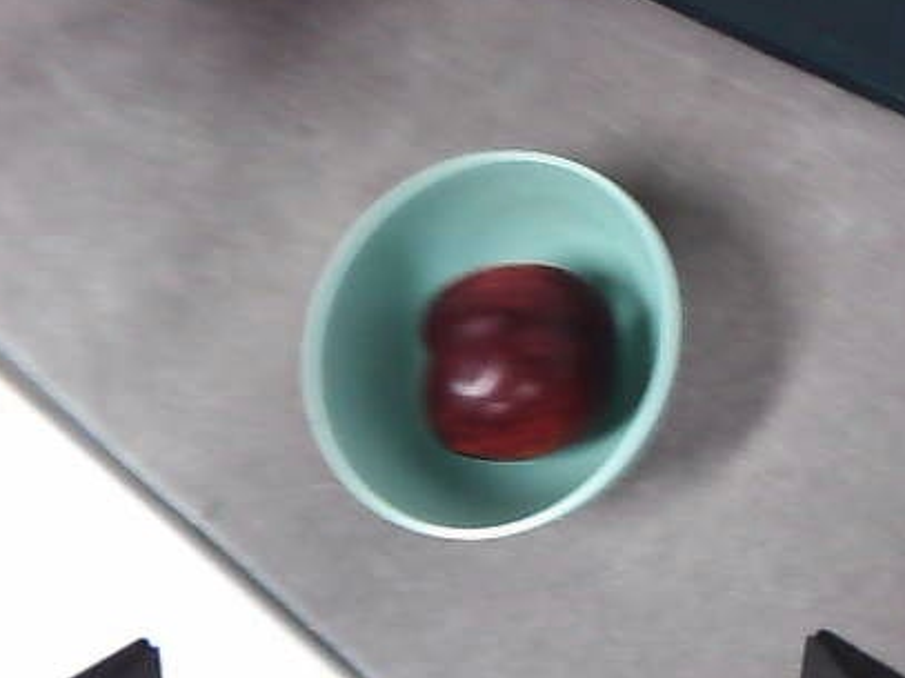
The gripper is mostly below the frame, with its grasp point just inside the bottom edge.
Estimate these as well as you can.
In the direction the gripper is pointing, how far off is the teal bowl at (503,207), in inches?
9 in along the approach axis.

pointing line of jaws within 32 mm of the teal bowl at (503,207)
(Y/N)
Y

